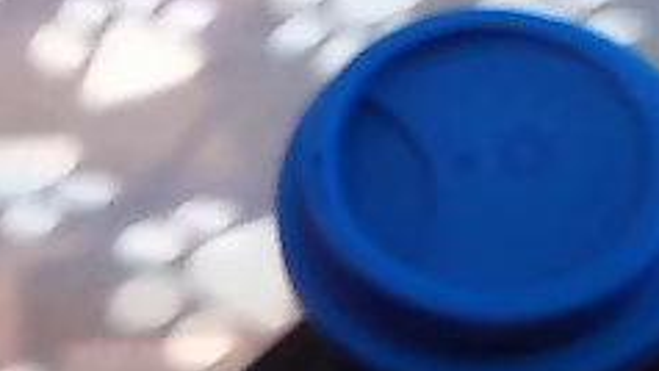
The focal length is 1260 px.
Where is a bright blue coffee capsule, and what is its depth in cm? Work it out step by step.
Position in the image: (499, 203)
Opposite edges: (346, 63), (643, 361)
Size in pixels = √((643 - 346)² + (361 - 63)²) = 421 px
True size ≈ 3.3 cm
Distance from the camera = focal length · true size / size in pixels = 1260 · 3.3 / 421 = 9.9 cm
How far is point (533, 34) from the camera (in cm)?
10.4
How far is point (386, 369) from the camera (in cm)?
9.0
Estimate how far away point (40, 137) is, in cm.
24.1
